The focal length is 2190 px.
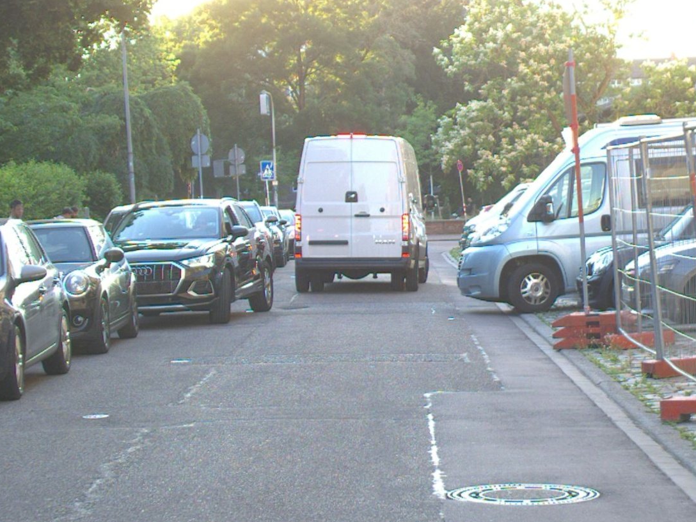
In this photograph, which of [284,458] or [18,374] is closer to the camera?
[284,458]

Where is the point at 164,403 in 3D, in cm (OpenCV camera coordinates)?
(-143, 110, 1716)

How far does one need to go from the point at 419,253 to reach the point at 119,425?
2005cm

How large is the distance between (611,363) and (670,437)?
230 inches

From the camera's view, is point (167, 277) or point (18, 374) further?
point (167, 277)

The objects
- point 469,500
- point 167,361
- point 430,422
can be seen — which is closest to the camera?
point 469,500

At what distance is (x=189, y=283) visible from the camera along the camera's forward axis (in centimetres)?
2707

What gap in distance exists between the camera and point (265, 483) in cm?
1224

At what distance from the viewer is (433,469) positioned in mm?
12816

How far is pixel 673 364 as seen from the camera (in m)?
18.1

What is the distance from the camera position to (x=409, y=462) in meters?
13.2

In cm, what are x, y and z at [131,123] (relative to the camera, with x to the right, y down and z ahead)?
(-620, -391, 6301)

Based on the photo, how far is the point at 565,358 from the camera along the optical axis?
21.5 m

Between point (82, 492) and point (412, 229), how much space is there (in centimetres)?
2379

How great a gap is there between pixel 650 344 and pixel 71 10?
17504 mm

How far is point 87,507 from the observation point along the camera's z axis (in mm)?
11416

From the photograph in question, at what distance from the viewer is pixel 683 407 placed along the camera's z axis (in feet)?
48.0

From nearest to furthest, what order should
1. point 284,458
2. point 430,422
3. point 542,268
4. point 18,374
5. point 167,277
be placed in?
1. point 284,458
2. point 430,422
3. point 18,374
4. point 167,277
5. point 542,268

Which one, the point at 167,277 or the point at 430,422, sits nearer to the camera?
the point at 430,422

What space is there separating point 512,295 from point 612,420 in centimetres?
1337

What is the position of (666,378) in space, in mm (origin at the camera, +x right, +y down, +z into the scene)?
(2621, 961, 17973)

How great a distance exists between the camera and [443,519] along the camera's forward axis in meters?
10.7

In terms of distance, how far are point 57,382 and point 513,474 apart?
8.23 metres
